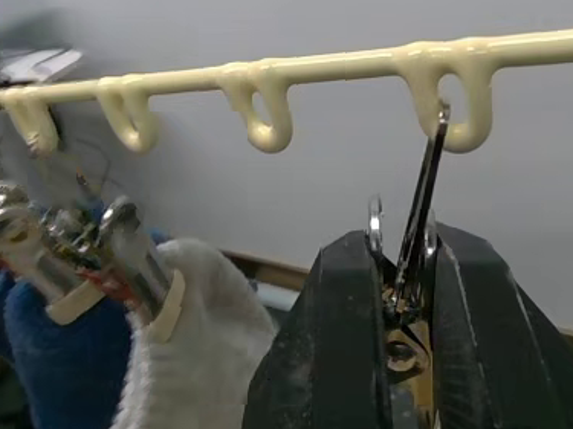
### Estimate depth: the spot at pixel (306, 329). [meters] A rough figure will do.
0.07 m.

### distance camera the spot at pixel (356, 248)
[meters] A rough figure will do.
0.09 m.

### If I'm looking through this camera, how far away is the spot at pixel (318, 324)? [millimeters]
73 mm.

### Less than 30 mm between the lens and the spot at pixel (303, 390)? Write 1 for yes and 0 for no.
0

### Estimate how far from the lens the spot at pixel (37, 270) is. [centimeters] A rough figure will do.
16 cm.

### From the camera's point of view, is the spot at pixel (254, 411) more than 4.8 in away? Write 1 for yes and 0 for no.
0

